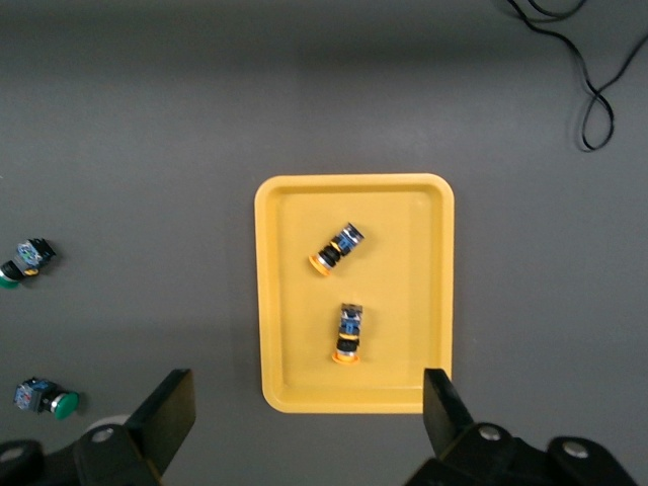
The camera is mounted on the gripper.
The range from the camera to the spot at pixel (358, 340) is 544 millimeters.
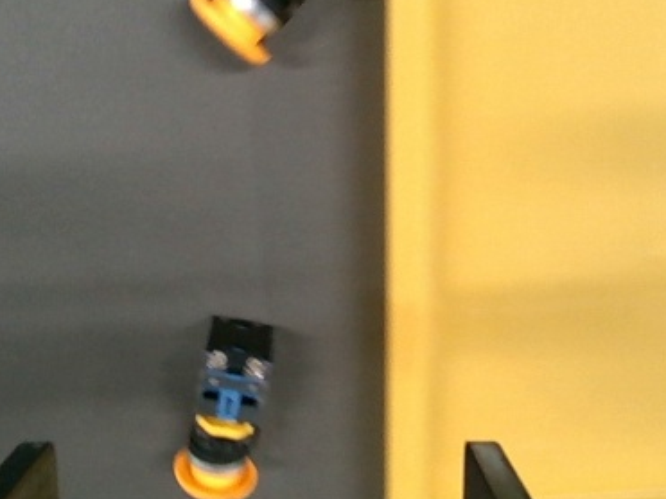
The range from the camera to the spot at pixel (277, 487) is 365 millimeters.
